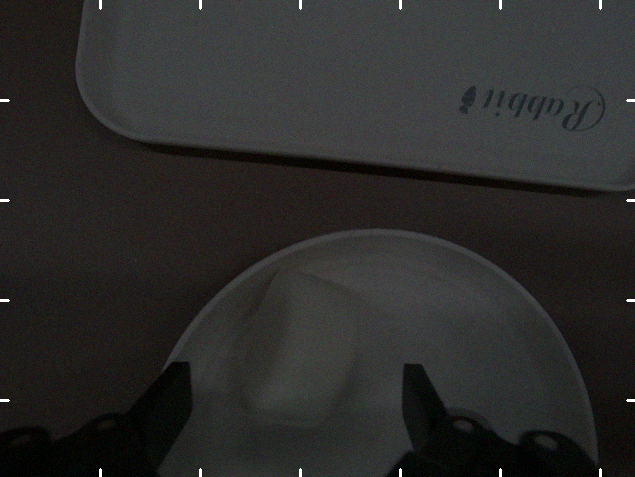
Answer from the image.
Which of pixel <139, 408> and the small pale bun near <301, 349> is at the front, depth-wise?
pixel <139, 408>

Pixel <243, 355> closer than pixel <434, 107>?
yes

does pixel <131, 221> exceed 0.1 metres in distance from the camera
yes

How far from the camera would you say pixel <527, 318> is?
0.180 metres

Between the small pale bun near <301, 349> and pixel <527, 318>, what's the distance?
0.112 metres

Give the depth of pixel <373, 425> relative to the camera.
0.182 metres

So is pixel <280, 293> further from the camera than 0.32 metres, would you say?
no

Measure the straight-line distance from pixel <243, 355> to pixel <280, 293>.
0.041 metres

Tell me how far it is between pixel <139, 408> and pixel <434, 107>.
0.187 metres

